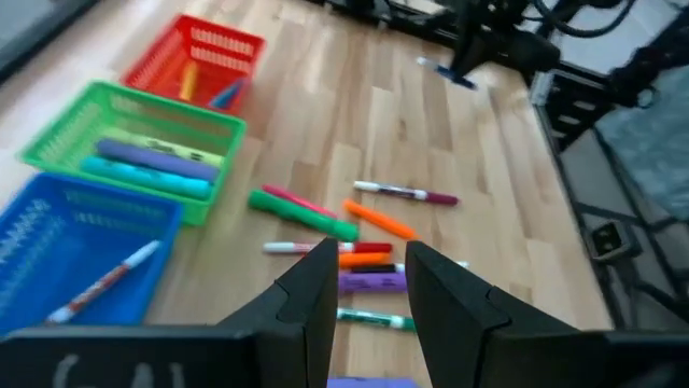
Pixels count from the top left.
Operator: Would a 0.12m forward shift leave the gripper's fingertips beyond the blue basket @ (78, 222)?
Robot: no
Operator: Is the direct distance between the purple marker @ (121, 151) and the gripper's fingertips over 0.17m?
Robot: yes
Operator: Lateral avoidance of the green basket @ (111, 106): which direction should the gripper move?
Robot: right
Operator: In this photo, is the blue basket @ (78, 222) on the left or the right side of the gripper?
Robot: left
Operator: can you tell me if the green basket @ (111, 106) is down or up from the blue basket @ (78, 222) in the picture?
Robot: up
